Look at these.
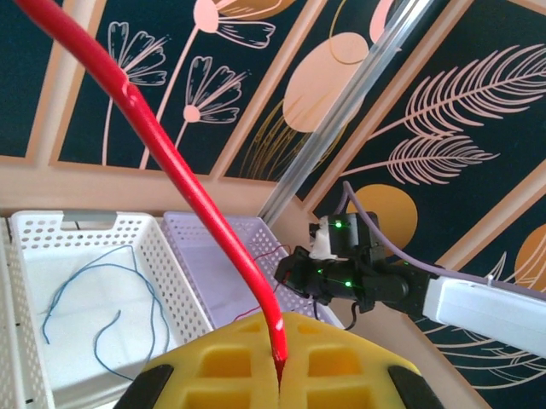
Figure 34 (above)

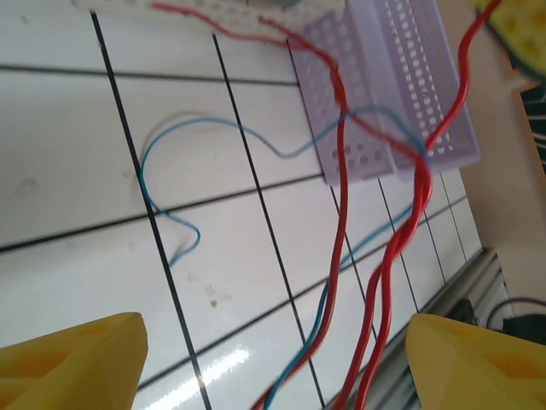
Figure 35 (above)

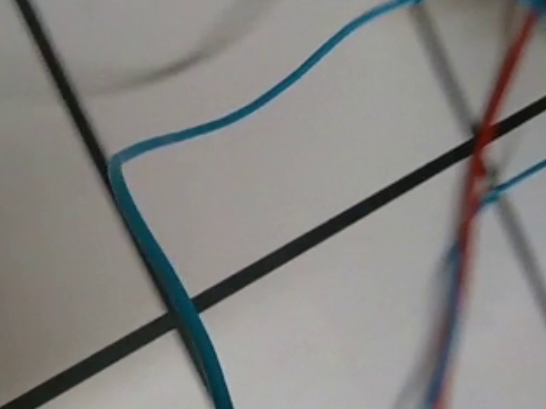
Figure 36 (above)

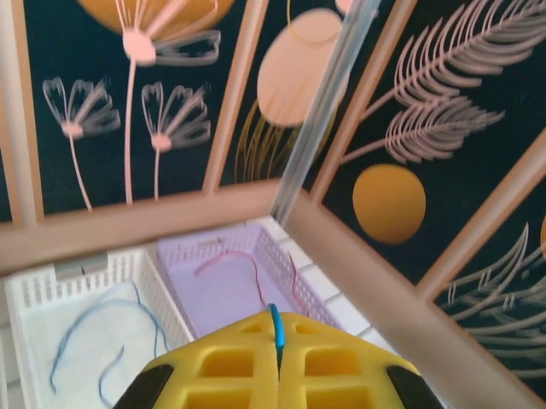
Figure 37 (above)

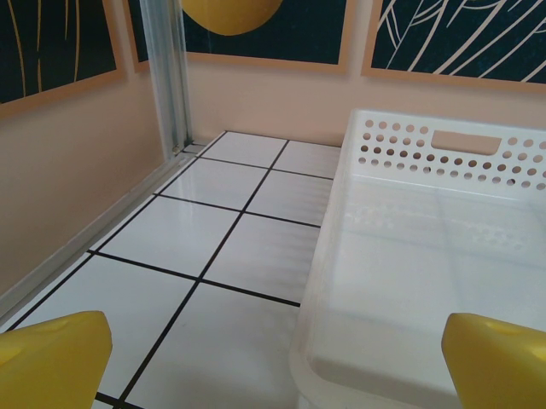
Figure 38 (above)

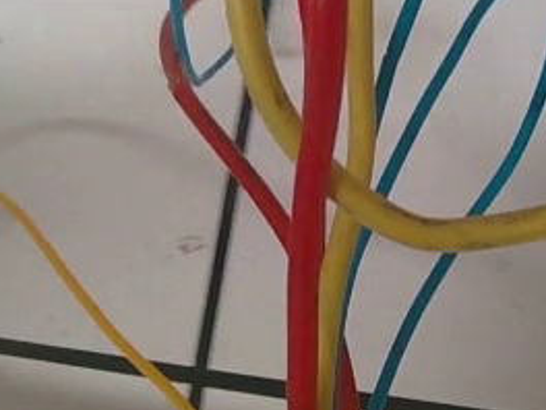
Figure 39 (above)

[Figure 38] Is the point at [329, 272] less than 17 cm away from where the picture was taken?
no

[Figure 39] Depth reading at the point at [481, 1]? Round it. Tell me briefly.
19 cm.

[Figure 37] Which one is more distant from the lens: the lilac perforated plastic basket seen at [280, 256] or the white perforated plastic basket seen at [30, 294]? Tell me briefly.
The lilac perforated plastic basket is farther.

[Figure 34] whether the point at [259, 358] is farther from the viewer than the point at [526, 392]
no

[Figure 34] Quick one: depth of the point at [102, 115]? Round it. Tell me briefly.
52 cm or so.

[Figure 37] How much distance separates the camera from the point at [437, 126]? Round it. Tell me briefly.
Somewhere near 64 cm.

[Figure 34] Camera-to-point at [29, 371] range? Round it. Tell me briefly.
Roughly 37 cm from the viewpoint.

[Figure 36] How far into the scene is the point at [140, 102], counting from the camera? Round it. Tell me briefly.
Roughly 15 cm from the viewpoint.

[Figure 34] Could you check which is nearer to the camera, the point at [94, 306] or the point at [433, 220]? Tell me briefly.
The point at [94, 306] is nearer the lens.

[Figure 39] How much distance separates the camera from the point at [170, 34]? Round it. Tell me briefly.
21 cm.

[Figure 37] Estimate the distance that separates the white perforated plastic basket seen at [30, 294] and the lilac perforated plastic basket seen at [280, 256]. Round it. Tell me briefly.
Straight line: 46 cm.

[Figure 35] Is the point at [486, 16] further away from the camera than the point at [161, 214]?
no

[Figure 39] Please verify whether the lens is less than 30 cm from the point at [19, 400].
yes

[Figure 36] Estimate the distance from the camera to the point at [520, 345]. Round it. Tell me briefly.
I'd estimate 20 cm.

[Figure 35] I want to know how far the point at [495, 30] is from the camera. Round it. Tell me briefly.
Roughly 13 cm from the viewpoint.

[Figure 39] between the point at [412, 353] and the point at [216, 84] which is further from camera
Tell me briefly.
The point at [216, 84] sits farther back.

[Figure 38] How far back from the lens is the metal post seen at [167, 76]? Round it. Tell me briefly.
48 cm, roughly.

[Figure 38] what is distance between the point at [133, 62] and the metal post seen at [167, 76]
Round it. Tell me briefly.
6 cm

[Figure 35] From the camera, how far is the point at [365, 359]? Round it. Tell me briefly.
Its depth is about 34 cm.

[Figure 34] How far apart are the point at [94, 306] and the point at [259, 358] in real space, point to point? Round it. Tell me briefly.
approx 52 cm

